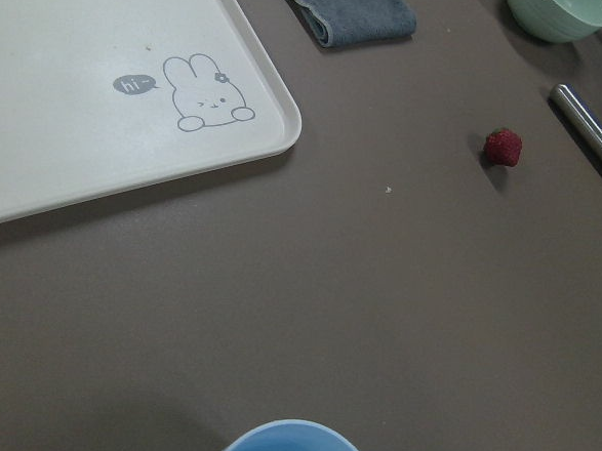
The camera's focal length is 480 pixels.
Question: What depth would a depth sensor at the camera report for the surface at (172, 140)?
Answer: 311 millimeters.

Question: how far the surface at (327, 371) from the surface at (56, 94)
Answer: 236 millimeters.

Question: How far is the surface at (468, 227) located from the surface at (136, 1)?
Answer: 308 millimeters.

